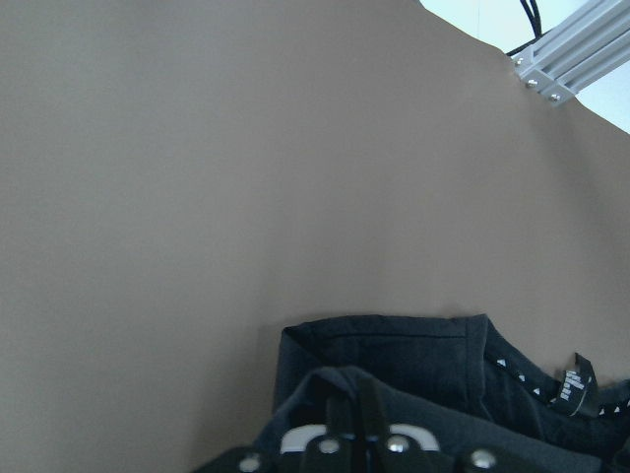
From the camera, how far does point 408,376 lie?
12.17 inches

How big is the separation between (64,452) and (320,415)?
13.1 centimetres

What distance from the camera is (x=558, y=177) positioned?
467 millimetres

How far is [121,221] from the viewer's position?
26.0 centimetres

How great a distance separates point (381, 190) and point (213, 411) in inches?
7.95

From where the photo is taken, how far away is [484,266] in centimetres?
37.7

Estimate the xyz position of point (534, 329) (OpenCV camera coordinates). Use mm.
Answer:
(180, 74, 376)

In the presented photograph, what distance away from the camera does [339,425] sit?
122mm

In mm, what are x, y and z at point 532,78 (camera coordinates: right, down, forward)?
(231, -171, 487)

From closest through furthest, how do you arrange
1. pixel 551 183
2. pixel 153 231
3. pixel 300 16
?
pixel 153 231 < pixel 300 16 < pixel 551 183

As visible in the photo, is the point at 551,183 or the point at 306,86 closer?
the point at 306,86

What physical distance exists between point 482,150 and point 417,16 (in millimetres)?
146

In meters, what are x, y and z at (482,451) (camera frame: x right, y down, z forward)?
(0.037, 0.047, 0.102)

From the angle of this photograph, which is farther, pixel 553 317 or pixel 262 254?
pixel 553 317

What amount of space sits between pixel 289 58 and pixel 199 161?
125 mm

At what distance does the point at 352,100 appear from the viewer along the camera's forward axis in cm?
37.5

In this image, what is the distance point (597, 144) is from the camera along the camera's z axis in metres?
0.519

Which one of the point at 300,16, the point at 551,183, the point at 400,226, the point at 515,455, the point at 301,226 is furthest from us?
the point at 551,183

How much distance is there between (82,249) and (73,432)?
0.091 meters

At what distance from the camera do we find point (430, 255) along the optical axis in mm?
354

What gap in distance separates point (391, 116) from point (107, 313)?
0.269 m

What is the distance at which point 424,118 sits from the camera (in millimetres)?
405

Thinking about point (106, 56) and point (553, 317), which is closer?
point (106, 56)
